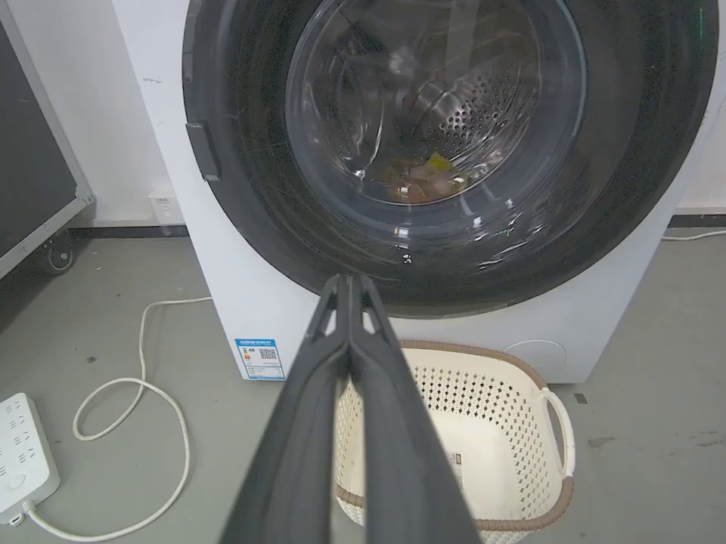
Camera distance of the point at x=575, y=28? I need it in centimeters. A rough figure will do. About 32 cm
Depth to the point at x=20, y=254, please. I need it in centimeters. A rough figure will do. About 85 cm
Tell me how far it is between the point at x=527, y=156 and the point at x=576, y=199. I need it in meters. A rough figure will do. About 0.07 m
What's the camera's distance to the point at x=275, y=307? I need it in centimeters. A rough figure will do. About 56 cm
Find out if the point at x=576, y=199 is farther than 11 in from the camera Yep
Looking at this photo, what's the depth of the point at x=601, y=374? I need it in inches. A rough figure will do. About 27 in
